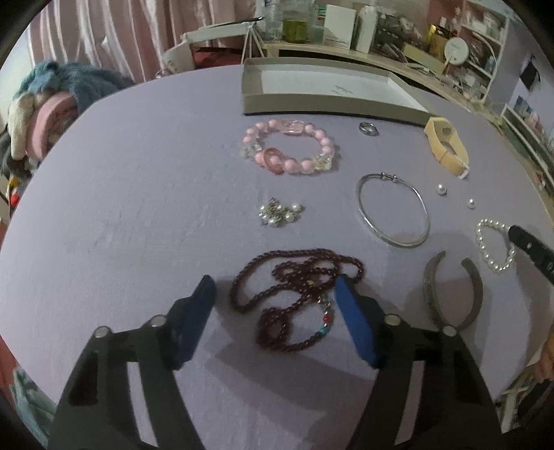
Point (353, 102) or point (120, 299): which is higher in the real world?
point (353, 102)

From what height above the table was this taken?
125 millimetres

